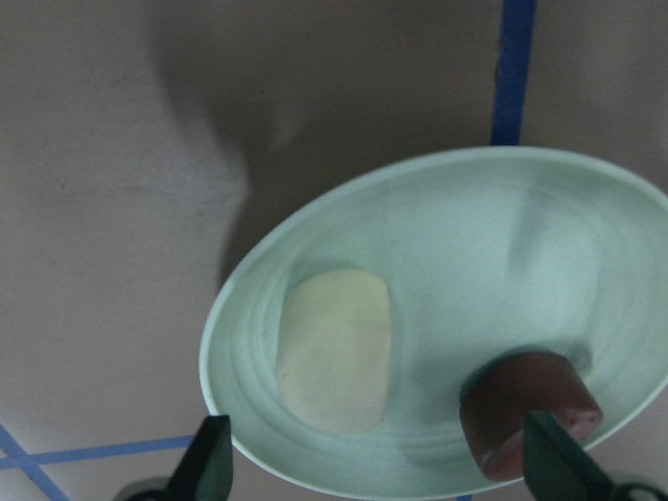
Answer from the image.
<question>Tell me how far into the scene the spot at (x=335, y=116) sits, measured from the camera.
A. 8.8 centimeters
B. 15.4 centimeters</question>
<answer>B</answer>
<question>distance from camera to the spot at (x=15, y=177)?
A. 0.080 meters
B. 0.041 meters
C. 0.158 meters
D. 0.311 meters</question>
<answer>C</answer>
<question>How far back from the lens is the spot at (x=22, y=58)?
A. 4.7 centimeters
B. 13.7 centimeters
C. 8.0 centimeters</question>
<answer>B</answer>
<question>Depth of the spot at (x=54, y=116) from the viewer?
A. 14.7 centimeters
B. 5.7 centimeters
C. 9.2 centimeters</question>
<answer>A</answer>
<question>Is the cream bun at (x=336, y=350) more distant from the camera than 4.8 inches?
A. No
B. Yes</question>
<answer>B</answer>
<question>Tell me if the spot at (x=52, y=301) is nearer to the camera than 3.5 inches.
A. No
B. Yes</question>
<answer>A</answer>
